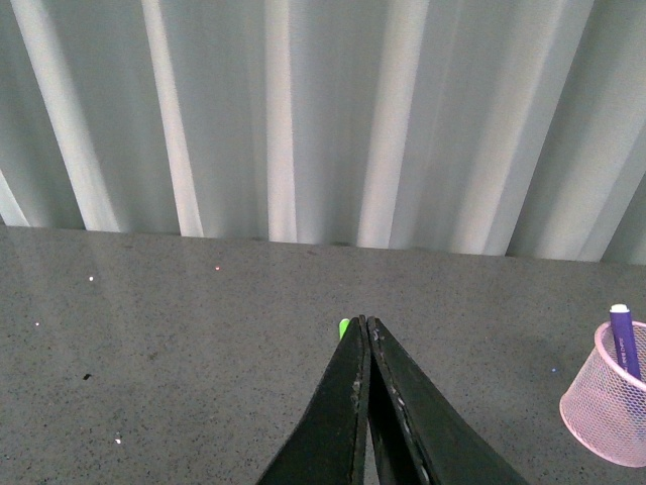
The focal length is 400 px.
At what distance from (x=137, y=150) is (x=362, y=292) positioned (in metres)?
0.403

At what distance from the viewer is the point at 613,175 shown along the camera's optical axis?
1.848ft

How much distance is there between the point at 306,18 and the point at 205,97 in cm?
17.1

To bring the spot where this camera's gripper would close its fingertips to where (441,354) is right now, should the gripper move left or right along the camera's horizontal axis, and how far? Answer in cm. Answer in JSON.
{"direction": "right", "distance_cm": 12.7}

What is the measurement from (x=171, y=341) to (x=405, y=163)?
384 mm

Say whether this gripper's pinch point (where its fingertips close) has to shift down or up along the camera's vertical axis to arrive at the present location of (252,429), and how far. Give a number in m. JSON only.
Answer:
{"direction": "down", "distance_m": 0.143}

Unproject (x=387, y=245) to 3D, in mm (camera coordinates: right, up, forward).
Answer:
(104, 5, 651)

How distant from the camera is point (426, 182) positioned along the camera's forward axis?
2.027ft

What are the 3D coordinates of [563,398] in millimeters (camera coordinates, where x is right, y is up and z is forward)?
(244, -152, 404)

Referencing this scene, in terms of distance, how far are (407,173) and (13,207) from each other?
62.2 centimetres

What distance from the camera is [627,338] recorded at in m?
0.356

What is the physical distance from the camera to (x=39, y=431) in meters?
0.351

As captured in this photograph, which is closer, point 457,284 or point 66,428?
point 66,428

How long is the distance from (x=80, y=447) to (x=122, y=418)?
0.037 metres

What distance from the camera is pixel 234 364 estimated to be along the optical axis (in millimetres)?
430

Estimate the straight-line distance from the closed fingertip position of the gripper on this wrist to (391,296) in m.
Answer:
0.454

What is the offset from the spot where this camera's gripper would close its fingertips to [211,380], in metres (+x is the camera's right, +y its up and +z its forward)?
(-0.122, -0.113, 0.308)

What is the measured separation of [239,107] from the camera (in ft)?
1.867

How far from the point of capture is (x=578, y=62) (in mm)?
532

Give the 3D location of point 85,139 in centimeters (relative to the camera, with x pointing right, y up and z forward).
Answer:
(-34.1, 15.5, 57.3)

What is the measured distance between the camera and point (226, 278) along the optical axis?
1.850 ft

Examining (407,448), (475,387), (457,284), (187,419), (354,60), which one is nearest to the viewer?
(407,448)

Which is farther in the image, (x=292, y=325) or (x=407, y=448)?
(x=292, y=325)

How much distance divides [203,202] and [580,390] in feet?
1.738

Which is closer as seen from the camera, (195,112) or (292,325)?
(292,325)

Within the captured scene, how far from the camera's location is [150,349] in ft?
1.451

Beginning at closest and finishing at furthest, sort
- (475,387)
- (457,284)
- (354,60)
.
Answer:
(475,387), (354,60), (457,284)
